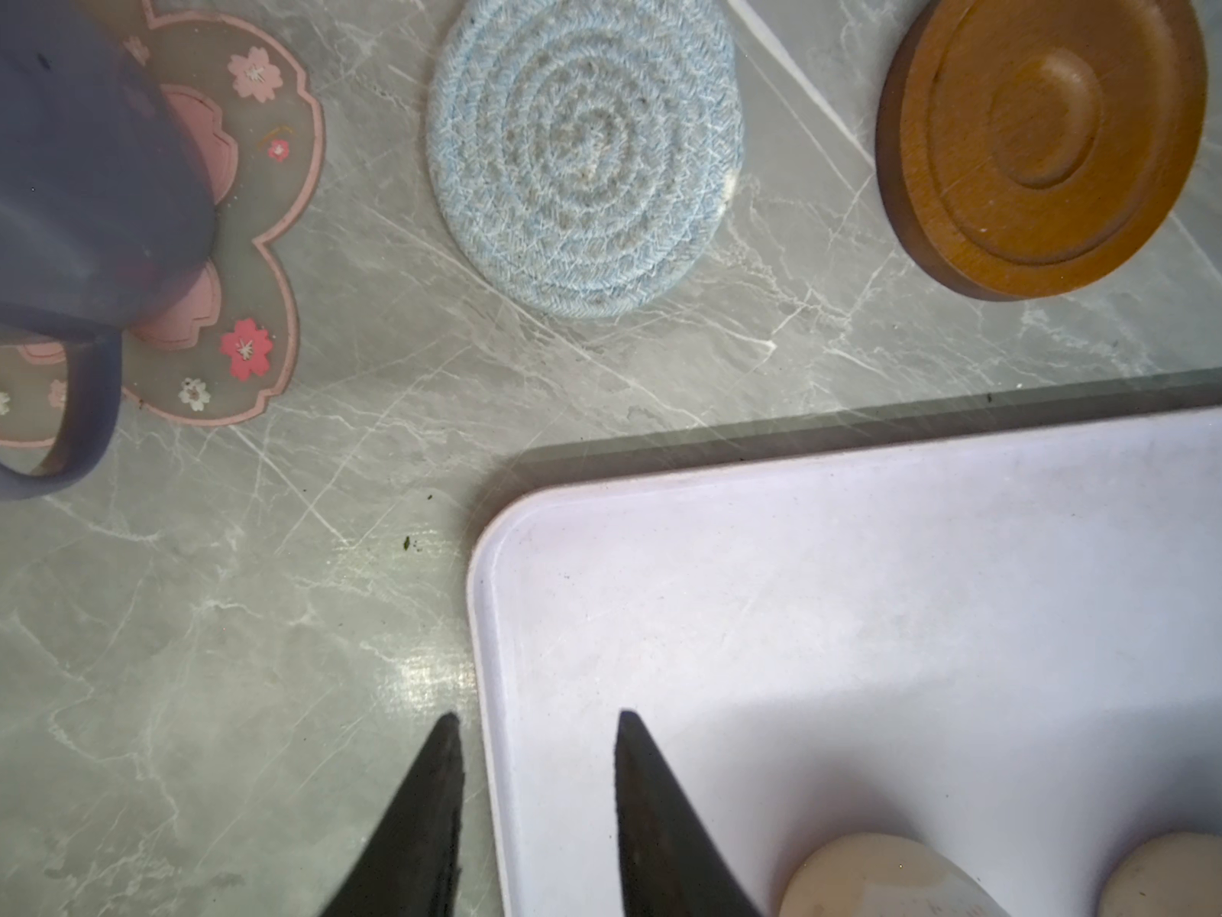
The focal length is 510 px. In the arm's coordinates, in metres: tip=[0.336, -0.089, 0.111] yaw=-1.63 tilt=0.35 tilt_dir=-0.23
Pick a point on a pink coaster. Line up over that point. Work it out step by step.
Pink coaster: pixel (253, 262)
Where the gripper would land: (518, 564)
Error right in the image ≈ -0.087 m
Error up in the image ≈ 0.099 m
Image right, in the arm's axes = (cos(yaw), sin(yaw)) = (cos(-1.63), sin(-1.63)) = (-0.059, -0.998)
Image up, in the arm's axes = (-sin(yaw), cos(yaw)) = (0.998, -0.059)
Move = error right × image right + error up × image up = -0.087 × (-0.059, -0.998) + 0.099 × (0.998, -0.059) = (0.104, 0.081) m
Target = tip + move = (0.336, -0.089) + (0.104, 0.081) = (0.440, -0.008) m
Length of the move = √(0.104² + 0.081²) = 0.132 m
Lined up already (within 0.02 m)? 0.132 ≥ 0.02, so no
